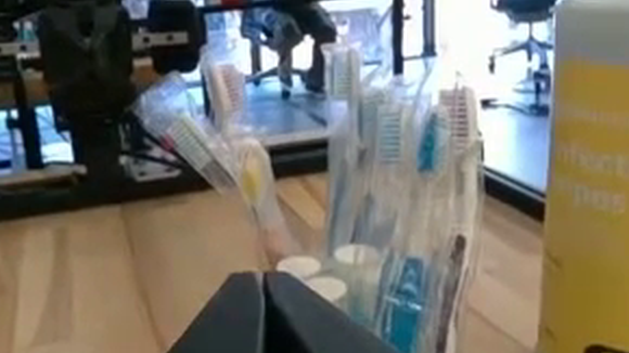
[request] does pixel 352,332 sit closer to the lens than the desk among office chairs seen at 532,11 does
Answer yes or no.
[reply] Yes
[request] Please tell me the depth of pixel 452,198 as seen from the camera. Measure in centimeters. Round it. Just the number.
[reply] 31
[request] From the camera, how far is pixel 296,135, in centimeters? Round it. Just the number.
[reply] 89
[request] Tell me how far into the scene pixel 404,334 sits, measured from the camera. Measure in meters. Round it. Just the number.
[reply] 0.31
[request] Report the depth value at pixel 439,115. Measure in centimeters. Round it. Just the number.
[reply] 31
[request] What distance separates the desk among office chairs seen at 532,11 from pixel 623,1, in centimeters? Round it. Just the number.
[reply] 438
